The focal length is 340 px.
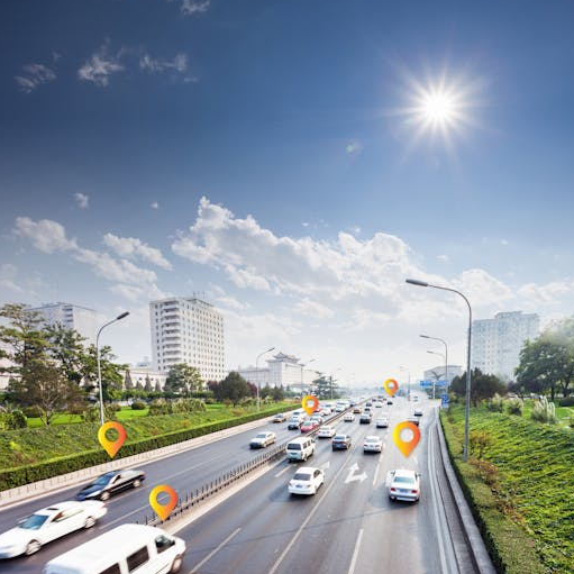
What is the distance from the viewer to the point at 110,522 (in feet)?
48.3

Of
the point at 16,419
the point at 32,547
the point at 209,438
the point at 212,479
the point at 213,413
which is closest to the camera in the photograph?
the point at 32,547

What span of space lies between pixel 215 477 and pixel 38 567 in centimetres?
1084

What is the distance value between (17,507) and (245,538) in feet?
44.3

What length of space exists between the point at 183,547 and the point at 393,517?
916cm

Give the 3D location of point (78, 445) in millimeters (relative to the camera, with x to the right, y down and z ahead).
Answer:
(-17108, 13153, 27469)

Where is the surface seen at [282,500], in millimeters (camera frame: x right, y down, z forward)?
(-204, 11067, 16739)

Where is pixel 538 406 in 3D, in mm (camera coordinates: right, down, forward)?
(21472, 10259, 27475)

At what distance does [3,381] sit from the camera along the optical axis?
7686cm

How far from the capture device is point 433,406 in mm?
71415

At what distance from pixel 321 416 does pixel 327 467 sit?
26678mm

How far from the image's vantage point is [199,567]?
35.3 feet

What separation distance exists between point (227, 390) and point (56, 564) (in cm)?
5381

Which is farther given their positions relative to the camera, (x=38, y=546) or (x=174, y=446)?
(x=174, y=446)

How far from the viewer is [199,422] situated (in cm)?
4209

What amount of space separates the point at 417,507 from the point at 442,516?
130 centimetres

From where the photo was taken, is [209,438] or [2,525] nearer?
[2,525]

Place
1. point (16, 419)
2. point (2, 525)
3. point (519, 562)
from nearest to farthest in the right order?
point (519, 562) → point (2, 525) → point (16, 419)

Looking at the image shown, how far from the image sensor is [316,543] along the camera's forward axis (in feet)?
40.1

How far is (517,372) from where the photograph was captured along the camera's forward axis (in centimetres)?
5977

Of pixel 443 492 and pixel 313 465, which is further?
pixel 313 465

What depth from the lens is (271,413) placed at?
54.1 meters

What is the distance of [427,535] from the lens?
12.7 meters
